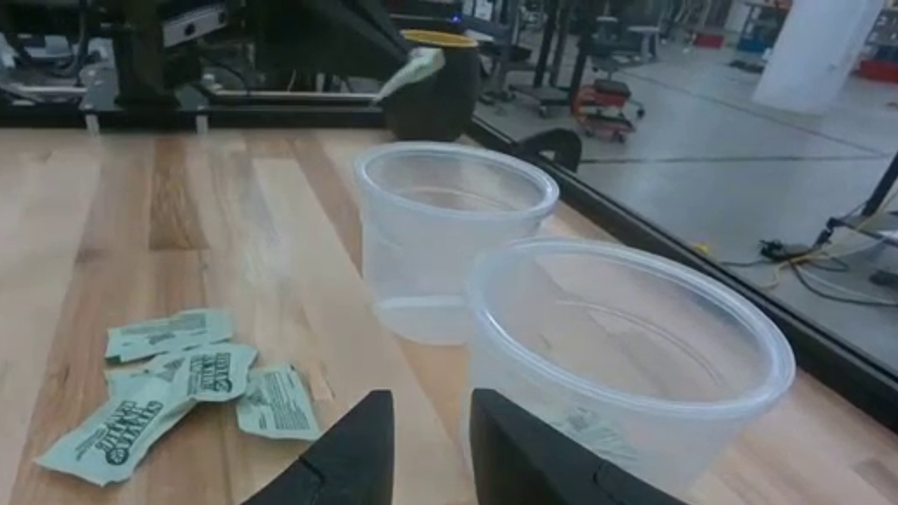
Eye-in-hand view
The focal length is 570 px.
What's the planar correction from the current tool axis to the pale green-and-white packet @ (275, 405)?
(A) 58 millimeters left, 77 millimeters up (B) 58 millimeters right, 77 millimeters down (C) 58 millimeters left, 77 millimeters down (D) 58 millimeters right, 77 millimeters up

C

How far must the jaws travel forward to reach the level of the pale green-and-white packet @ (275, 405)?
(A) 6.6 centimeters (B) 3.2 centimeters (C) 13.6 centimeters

C

